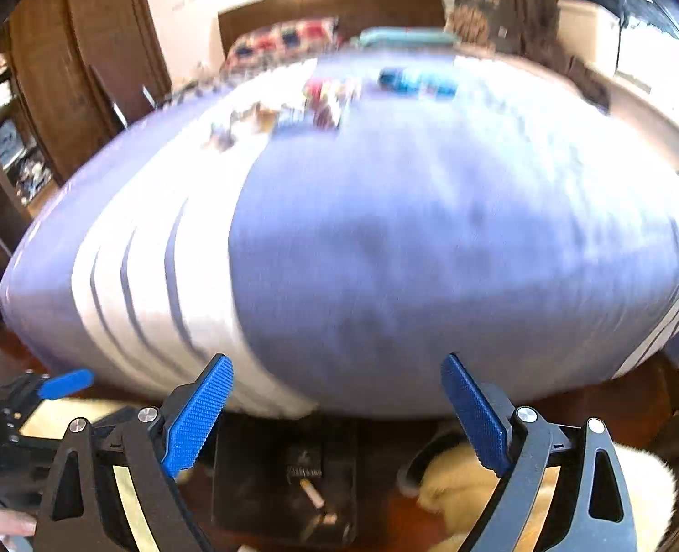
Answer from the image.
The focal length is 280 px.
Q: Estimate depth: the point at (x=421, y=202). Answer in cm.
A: Roughly 15.6 cm from the viewpoint.
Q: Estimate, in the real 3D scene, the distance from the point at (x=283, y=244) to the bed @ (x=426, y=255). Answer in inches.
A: Best guess: 3.2 in.
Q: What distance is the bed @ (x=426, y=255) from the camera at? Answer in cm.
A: Looks like 14.8 cm.
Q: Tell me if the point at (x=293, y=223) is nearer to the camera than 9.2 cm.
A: no
